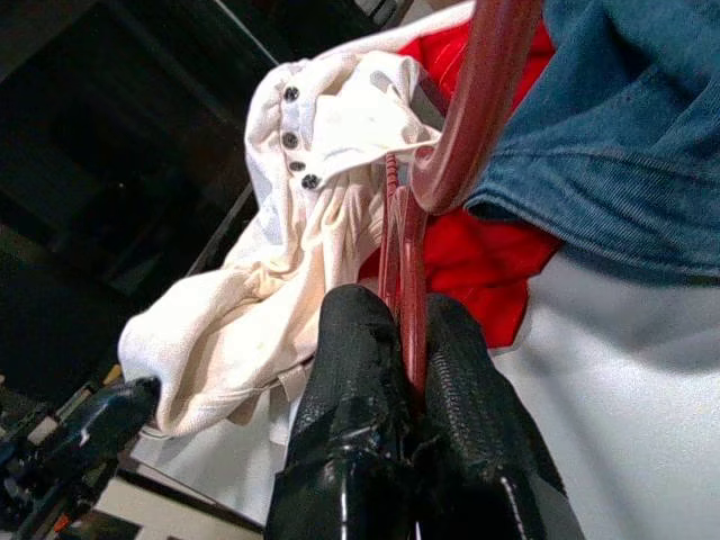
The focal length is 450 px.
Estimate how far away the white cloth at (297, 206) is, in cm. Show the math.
Physical size ≈ 26.6 cm
Endpoints: (171, 434), (383, 51)
Apparent size = √((383 - 171)² + (434 - 51)²) = 438 px
Depth = focal length × physical size / apparent size = 450 × 26.6 / 438 = 27.3 cm
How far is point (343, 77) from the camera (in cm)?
30.5
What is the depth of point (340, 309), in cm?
7.9
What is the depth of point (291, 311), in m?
0.266
